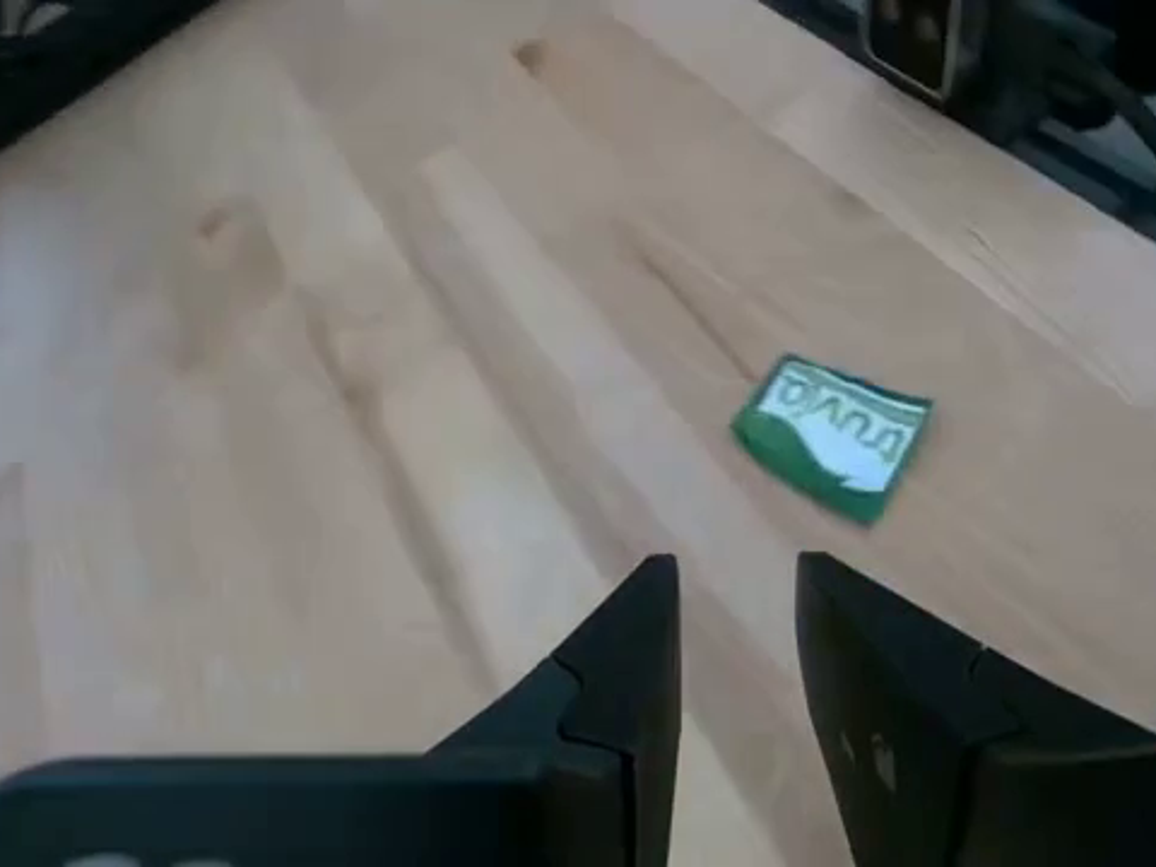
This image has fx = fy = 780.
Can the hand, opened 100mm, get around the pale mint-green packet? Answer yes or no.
Yes
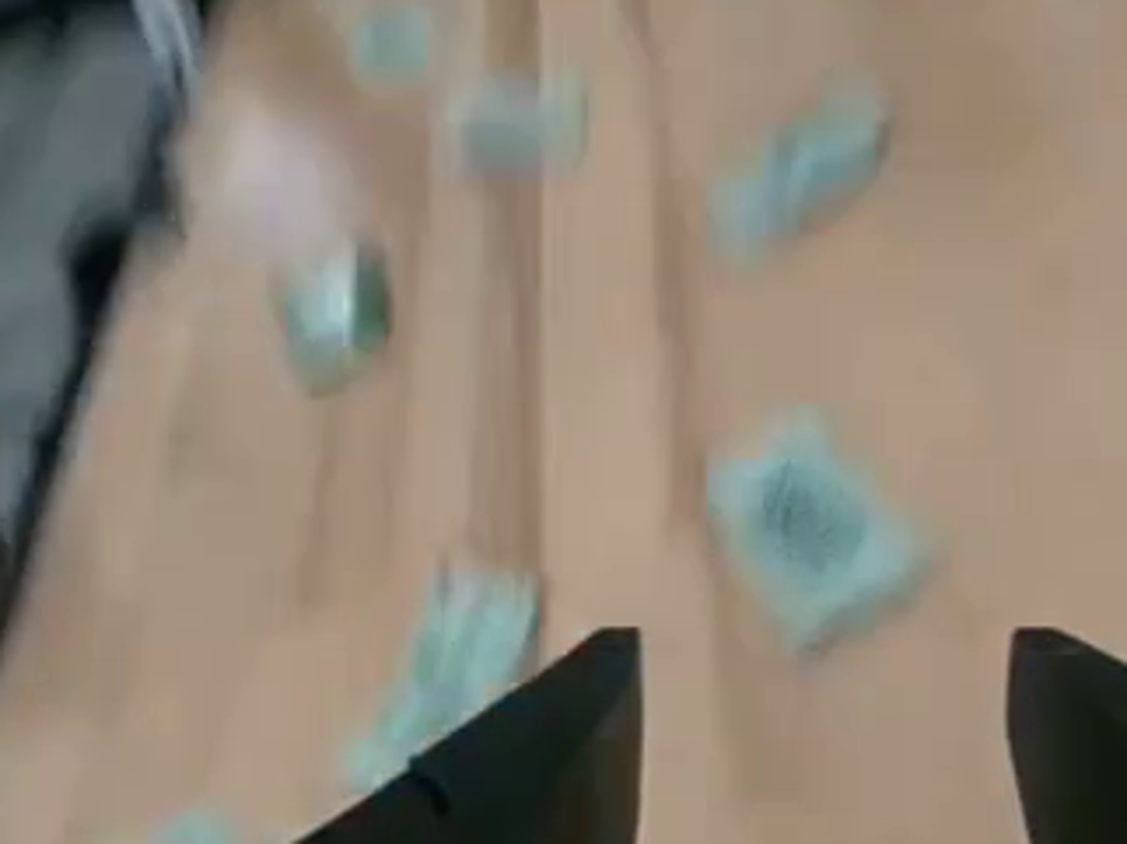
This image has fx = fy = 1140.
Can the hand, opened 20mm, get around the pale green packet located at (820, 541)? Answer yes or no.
No
